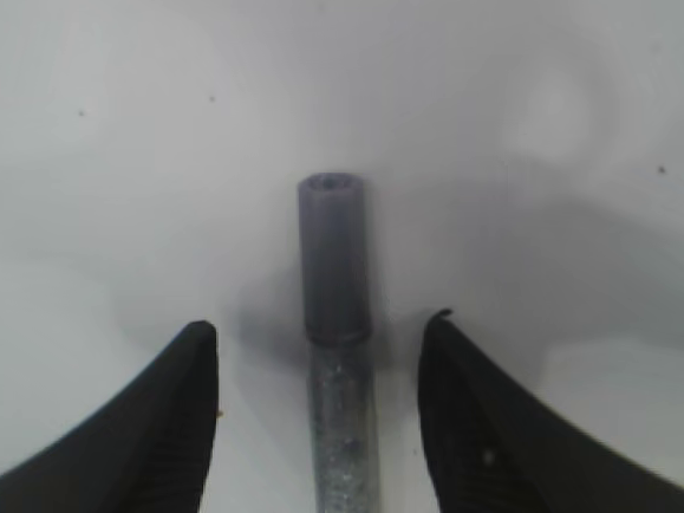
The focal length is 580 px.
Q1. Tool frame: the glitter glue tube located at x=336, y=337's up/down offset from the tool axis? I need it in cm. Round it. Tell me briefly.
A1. Should be 1 centimeter up.

